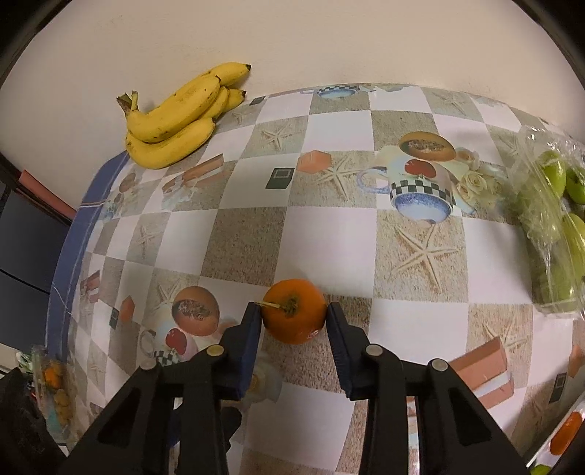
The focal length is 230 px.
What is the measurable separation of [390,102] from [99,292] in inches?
16.73

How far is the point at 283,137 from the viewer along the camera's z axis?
0.205 meters

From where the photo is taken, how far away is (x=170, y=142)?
0.763ft

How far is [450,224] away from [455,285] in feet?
0.141

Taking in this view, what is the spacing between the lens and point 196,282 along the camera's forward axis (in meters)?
0.171

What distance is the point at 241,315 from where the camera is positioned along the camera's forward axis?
0.491 ft

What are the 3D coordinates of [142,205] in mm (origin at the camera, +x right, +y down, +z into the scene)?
(-196, -60, 245)

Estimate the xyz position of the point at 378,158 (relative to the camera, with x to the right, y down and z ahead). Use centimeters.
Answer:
(7.1, -7.6, 16.2)

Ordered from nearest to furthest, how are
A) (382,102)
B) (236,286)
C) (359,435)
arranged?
(359,435) < (236,286) < (382,102)

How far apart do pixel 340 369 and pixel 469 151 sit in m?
0.203

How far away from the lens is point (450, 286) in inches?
4.47

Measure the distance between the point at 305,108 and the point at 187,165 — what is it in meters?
0.158

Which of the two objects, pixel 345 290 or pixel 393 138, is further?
pixel 393 138

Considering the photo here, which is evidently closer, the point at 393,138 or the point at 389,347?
the point at 389,347

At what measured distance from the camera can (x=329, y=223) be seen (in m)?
0.154

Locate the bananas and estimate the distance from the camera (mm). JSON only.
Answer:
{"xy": [179, 117], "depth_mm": 209}

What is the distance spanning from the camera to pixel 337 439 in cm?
10.0

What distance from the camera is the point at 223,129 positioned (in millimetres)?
251
